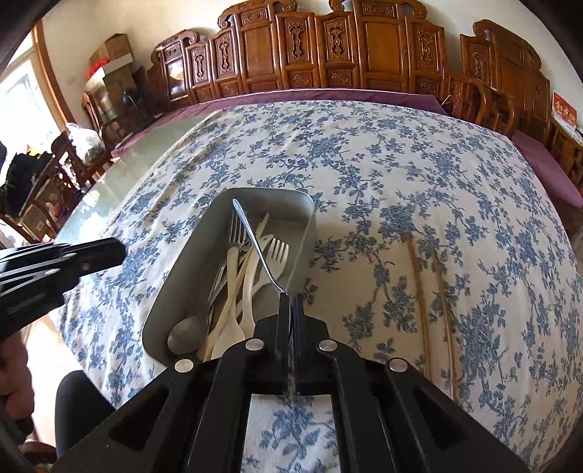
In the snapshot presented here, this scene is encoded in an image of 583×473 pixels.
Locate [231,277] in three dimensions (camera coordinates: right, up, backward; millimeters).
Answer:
(-63, -34, -232)

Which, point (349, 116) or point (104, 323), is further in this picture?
point (349, 116)

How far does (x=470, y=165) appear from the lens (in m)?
0.306

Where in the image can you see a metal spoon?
[257, 246]

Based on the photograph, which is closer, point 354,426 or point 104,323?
point 354,426

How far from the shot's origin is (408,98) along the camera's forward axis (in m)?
0.796

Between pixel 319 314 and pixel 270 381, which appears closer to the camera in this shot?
pixel 270 381

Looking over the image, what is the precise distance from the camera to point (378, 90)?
91.2 centimetres

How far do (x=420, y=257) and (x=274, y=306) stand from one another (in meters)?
0.171

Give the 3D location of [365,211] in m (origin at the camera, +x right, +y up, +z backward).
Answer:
(0.097, 0.044, -0.277)

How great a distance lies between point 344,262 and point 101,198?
0.678 m

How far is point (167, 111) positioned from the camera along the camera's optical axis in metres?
1.394

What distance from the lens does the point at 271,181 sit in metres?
0.343

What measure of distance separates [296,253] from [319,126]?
0.334 m

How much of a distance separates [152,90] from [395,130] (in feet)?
6.388

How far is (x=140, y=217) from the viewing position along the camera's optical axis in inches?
14.09

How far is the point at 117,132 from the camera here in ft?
3.745

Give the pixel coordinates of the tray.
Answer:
(308,218)

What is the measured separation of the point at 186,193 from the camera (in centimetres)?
37.1
